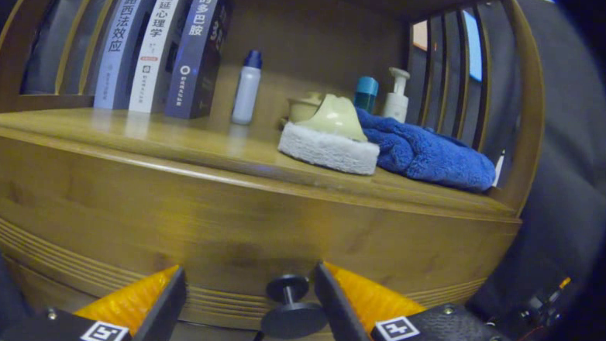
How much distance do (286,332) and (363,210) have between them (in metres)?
0.089

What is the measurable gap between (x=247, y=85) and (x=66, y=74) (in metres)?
0.258

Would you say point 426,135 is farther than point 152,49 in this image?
No

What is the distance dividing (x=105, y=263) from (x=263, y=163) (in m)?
0.124

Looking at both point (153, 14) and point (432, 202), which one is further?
point (153, 14)

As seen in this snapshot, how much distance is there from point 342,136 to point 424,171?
0.333 ft

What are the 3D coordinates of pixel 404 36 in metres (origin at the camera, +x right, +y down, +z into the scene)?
(0.268, -0.366, 0.498)

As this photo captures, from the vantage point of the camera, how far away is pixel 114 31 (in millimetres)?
214

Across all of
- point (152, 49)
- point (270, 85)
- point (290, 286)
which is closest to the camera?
point (290, 286)

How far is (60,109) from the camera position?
0.172m

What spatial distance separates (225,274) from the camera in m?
0.131

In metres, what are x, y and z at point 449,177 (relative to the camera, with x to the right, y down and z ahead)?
(0.151, 0.007, 0.227)

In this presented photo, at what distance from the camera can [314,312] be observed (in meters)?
0.112

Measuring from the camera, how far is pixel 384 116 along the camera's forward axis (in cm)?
45.6

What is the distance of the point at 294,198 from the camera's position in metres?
0.125

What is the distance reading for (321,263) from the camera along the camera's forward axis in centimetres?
13.9

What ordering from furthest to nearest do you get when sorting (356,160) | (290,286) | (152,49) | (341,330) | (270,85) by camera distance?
1. (270,85)
2. (152,49)
3. (356,160)
4. (290,286)
5. (341,330)

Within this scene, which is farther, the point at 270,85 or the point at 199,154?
the point at 270,85

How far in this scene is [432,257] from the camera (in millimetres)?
170

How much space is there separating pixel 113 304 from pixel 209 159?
0.098m

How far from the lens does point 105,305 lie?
7.0cm

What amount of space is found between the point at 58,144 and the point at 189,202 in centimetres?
9.1

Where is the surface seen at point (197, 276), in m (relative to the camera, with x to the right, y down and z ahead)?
(-0.059, 0.072, 0.127)
